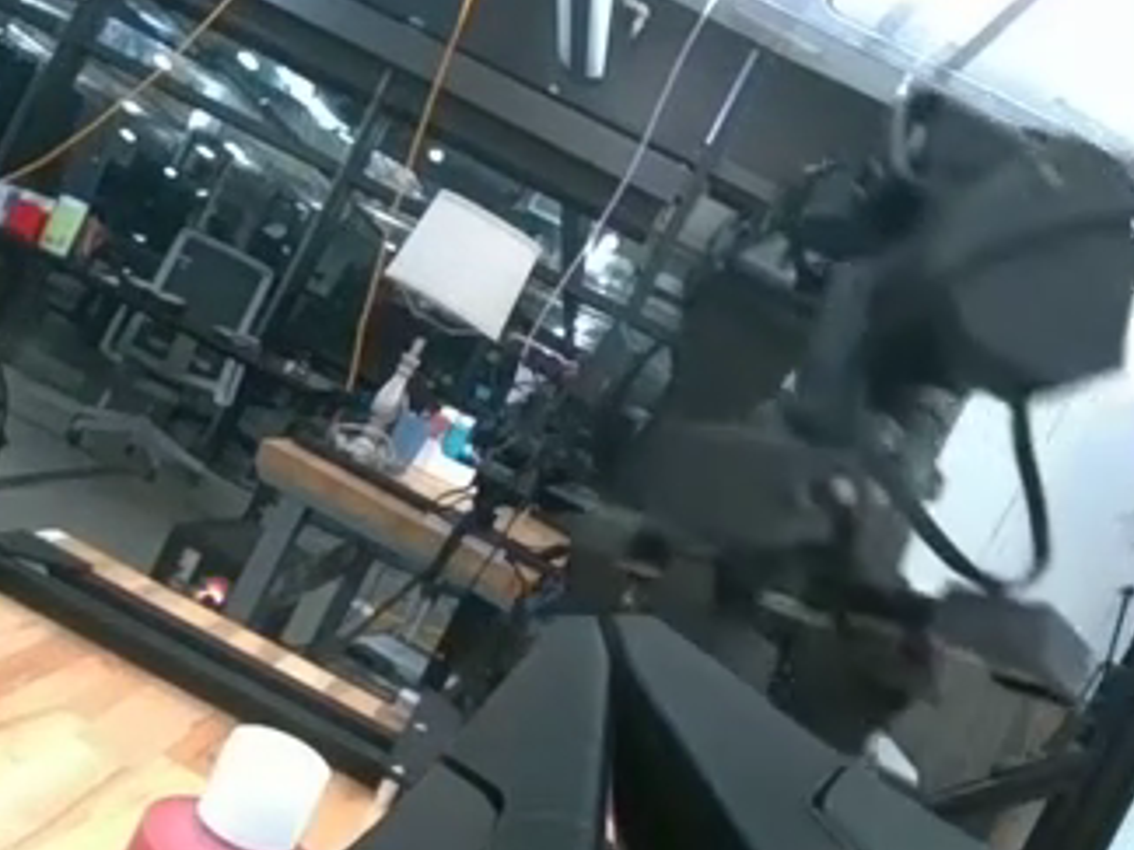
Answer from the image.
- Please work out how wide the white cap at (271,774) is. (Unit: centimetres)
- ~2.6 centimetres
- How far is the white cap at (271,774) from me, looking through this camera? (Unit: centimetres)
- ~27.6 centimetres
